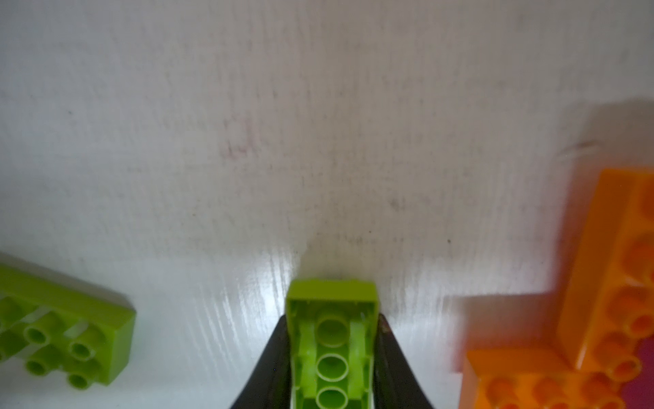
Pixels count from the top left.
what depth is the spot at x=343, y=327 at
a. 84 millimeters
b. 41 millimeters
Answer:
a
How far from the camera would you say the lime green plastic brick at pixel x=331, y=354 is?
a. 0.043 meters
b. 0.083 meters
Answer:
b
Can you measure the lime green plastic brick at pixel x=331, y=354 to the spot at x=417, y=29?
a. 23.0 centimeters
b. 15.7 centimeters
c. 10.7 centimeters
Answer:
c
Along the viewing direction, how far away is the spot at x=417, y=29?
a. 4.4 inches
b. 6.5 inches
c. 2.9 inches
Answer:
c
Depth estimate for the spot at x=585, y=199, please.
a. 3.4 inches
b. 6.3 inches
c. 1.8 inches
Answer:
a
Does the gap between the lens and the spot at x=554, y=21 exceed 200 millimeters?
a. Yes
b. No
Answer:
b
